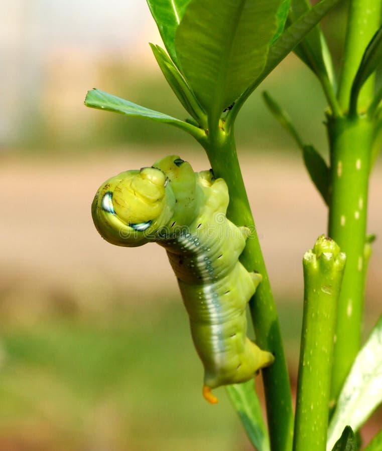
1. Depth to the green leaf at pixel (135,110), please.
About 8.2 inches
